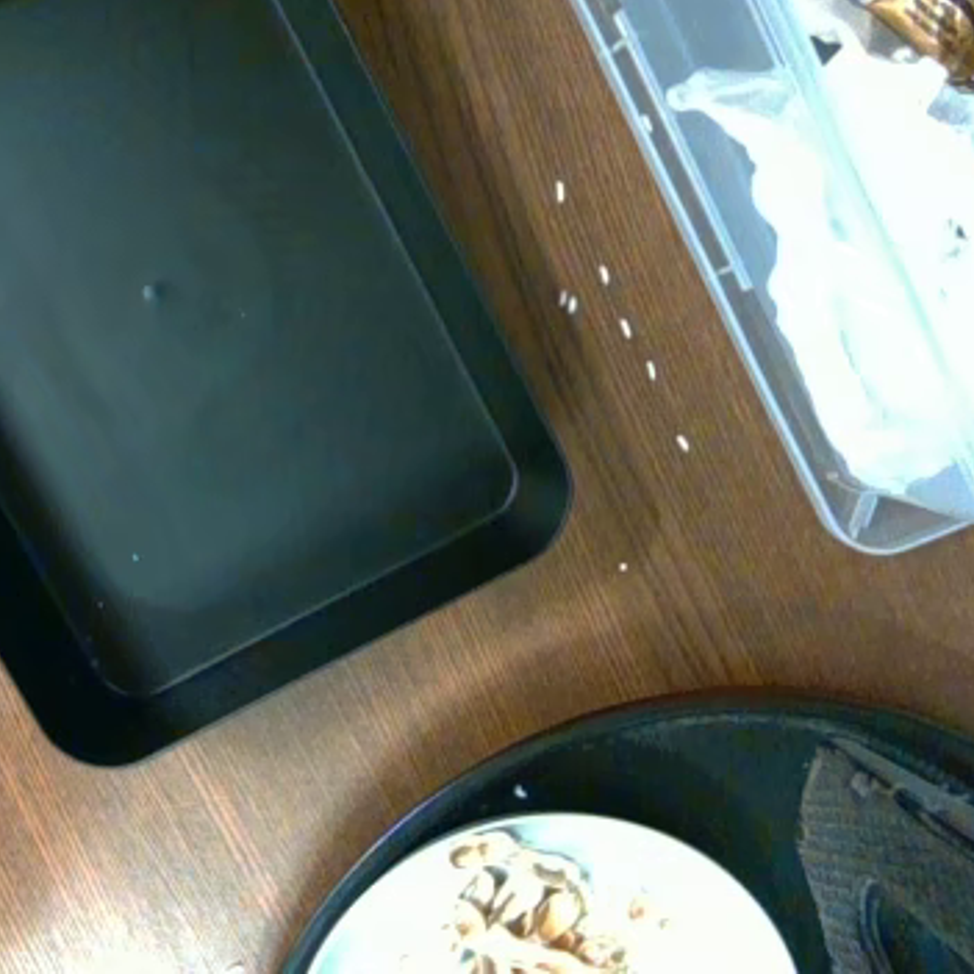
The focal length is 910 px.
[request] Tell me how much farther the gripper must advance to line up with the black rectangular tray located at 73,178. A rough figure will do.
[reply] approx. 25 centimeters
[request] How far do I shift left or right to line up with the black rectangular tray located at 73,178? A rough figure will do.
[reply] left 10 centimeters
